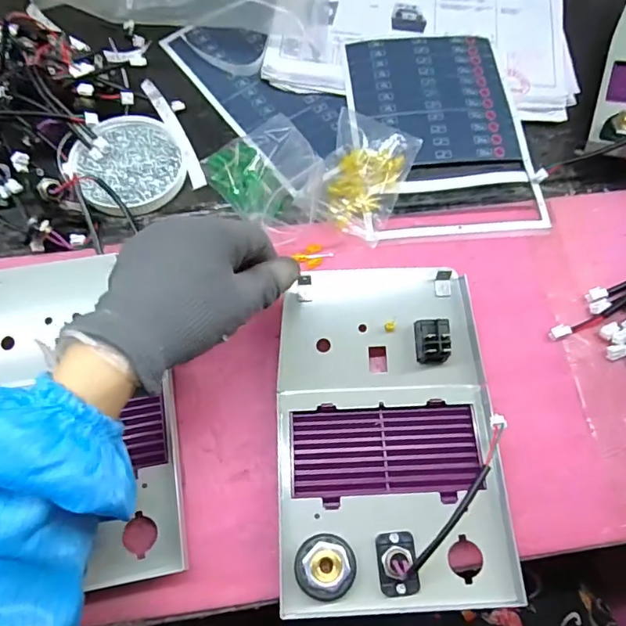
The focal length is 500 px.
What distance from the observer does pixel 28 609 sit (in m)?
0.231

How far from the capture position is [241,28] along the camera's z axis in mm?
544

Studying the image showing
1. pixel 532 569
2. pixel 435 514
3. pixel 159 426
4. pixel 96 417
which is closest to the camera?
pixel 96 417

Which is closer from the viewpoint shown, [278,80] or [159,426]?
[159,426]

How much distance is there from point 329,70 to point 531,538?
458 millimetres

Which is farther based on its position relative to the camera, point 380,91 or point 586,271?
point 380,91

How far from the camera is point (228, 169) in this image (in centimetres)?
46.0

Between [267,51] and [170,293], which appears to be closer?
[170,293]

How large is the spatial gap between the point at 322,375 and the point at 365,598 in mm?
151

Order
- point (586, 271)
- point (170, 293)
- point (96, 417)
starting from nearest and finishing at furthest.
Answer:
point (96, 417), point (170, 293), point (586, 271)

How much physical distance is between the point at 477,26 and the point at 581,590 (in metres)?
0.596

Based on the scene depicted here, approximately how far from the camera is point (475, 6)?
0.561 meters

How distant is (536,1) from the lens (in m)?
0.561

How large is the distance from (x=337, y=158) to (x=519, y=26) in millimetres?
270

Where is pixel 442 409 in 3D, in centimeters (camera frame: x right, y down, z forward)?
(9.4, 7.1, 35.8)

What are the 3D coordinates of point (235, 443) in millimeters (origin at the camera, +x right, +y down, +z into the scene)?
(-57, 97, 363)

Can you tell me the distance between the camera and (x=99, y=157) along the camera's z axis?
46.4cm

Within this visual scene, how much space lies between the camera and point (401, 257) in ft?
1.391

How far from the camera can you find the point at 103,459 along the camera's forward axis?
0.238 metres

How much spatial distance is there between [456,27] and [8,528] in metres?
0.590

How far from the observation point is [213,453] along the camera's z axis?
1.182ft

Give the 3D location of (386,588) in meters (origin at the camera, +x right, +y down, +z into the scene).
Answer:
(0.046, 0.173, 0.300)

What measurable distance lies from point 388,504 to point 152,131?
386 mm
